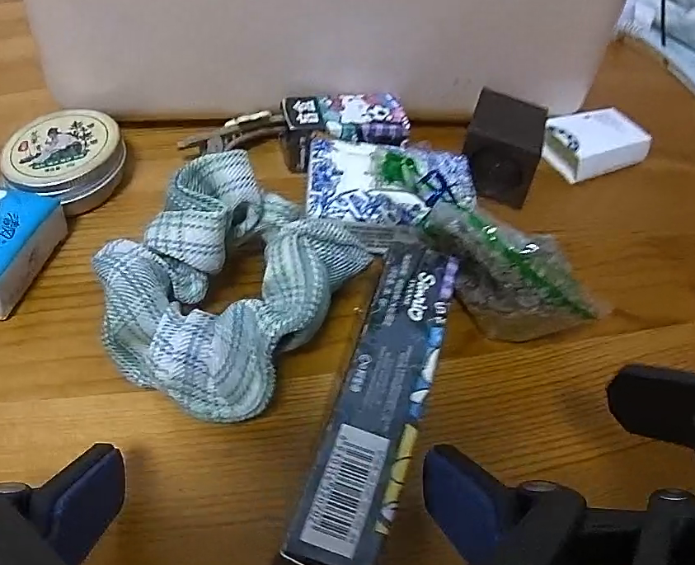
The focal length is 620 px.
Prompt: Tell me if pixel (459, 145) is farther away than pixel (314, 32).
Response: Yes

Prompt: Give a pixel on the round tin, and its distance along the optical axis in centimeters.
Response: (63, 156), 22.4 centimeters

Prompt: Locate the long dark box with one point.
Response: (375, 403)

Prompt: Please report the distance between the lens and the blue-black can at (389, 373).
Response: I can't spot any blue-black can.

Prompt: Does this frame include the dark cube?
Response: Yes

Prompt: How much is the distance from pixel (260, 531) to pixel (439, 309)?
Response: Close to 8.5 centimeters.

